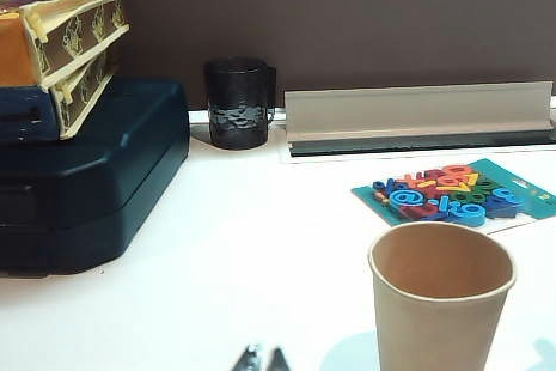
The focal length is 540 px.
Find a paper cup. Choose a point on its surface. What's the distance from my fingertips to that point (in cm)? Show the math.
Where the fingertips would meet: pixel (262, 370), depth ~ 9.5 cm
Paper cup: pixel (444, 277), depth ~ 32.2 cm
Ahead = object depth - fingertip depth = 32.2 - 9.5 = 22.7 cm
Right of the fingertips ~ 8.6 cm
Down from the fingertips ~ 3.6 cm
Straight-line distance = sqrt(ahead**2 + right**2 + down**2) = sqrt(22.7**2 + 8.6**2 + 3.6**2) = 24.5 cm
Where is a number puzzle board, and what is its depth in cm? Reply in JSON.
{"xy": [478, 195], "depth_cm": 52.5}
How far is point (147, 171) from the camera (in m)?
0.499
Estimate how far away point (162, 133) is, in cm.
54.3
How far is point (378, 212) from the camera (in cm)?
51.6
